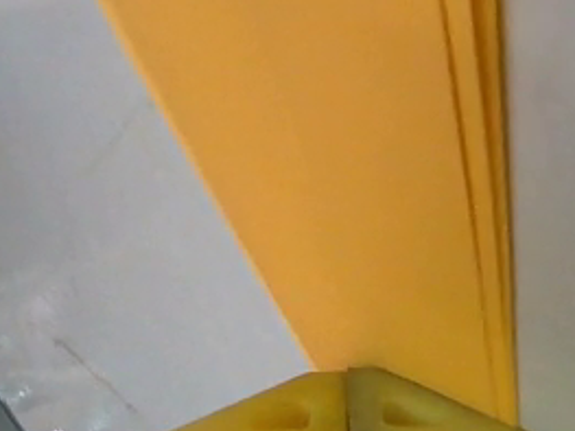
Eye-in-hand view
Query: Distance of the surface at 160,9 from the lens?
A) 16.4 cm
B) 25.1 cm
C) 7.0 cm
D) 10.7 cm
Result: D
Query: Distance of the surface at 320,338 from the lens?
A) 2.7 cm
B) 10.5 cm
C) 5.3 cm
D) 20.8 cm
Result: B
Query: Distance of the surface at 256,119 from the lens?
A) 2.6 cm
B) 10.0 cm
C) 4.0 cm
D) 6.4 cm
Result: B
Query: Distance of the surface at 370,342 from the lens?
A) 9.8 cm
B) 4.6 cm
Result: A
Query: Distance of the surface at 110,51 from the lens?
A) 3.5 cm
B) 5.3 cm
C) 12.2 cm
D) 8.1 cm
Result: C
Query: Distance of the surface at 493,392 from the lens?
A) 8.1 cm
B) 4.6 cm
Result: A
